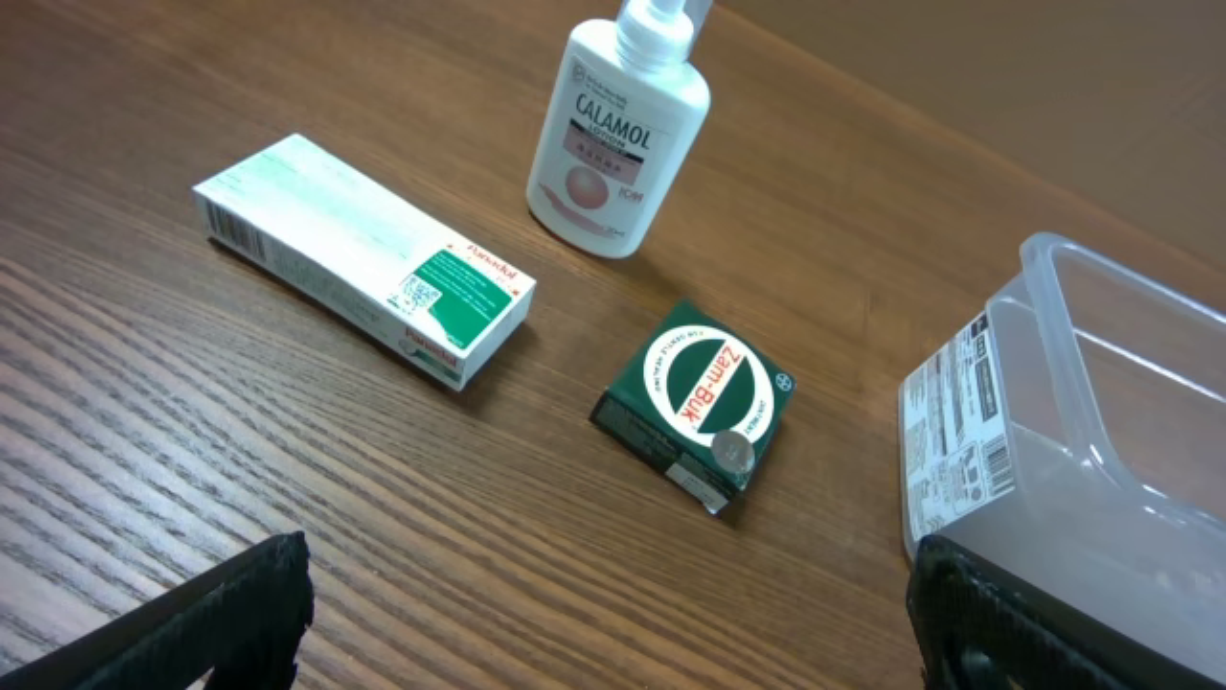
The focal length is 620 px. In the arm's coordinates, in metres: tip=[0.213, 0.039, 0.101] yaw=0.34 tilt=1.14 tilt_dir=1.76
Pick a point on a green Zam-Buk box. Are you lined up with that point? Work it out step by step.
Green Zam-Buk box: pixel (692, 405)
Spot straight below the gripper: (485, 687)
Error right in the image ~ 0.063 m
Error up in the image ~ 0.098 m
Image right, in the arm's axes = (cos(yaw), sin(yaw)) = (cos(0.34), sin(0.34)) = (0.943, 0.333)
Image up, in the arm's axes = (-sin(yaw), cos(yaw)) = (-0.333, 0.943)
Move = error right * image right + error up * image up = 0.063 * (0.943, 0.333) + 0.098 * (-0.333, 0.943) = (0.027, 0.113) m
New position = tip + move = (0.213, 0.039) + (0.027, 0.113) = (0.240, 0.152) m
Length of the move = sqrt(0.027**2 + 0.113**2) = 0.116 m
Lined up (within 0.02 m)? 0.116 >= 0.02, so no
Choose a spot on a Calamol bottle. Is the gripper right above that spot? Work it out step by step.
Calamol bottle: pixel (633, 94)
Spot straight below the gripper: (485, 687)
Error right in the image ~ 0.018 m
Error up in the image ~ 0.191 m
Image right, in the arm's axes = (cos(yaw), sin(yaw)) = (cos(0.34), sin(0.34)) = (0.943, 0.333)
Image up, in the arm's axes = (-sin(yaw), cos(yaw)) = (-0.333, 0.943)
Move = error right * image right + error up * image up = 0.018 * (0.943, 0.333) + 0.191 * (-0.333, 0.943) = (-0.047, 0.186) m
New position = tip + move = (0.213, 0.039) + (-0.047, 0.186) = (0.166, 0.225) m
Length of the move = sqrt((-0.047)**2 + 0.186**2) = 0.192 m
Lined up (within 0.02 m)? 0.192 >= 0.02, so no
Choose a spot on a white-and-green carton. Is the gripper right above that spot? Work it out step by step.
White-and-green carton: pixel (295, 209)
Spot straight below the gripper: (485, 687)
Error right in the image ~ -0.094 m
Error up in the image ~ 0.150 m
Image right, in the arm's axes = (cos(yaw), sin(yaw)) = (cos(0.34), sin(0.34)) = (0.943, 0.333)
Image up, in the arm's axes = (-sin(yaw), cos(yaw)) = (-0.333, 0.943)
Move = error right * image right + error up * image up = -0.094 * (0.943, 0.333) + 0.150 * (-0.333, 0.943) = (-0.139, 0.110) m
New position = tip + move = (0.213, 0.039) + (-0.139, 0.110) = (0.074, 0.149) m
Length of the move = sqrt((-0.139)**2 + 0.110**2) = 0.177 m
Lined up (within 0.02 m)? 0.177 >= 0.02, so no
